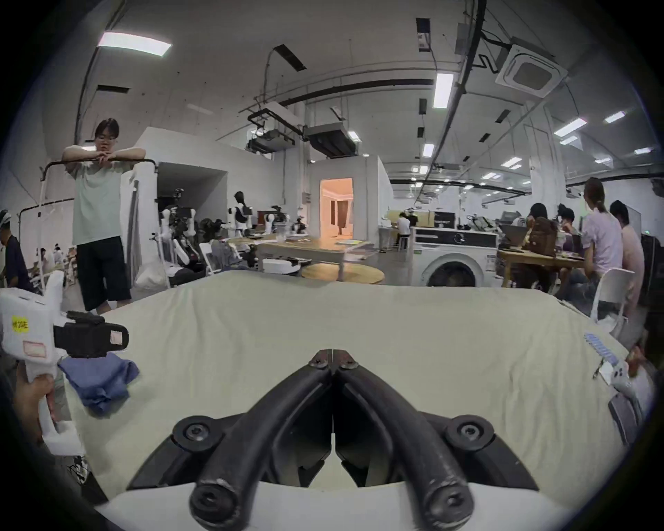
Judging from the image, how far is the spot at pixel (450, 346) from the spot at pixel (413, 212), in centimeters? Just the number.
703.5
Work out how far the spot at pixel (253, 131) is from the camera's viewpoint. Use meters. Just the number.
4.794
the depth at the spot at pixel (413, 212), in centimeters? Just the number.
655.8
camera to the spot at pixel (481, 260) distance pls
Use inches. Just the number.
40.1
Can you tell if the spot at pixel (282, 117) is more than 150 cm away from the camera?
yes
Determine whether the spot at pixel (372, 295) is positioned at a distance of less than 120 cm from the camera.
yes
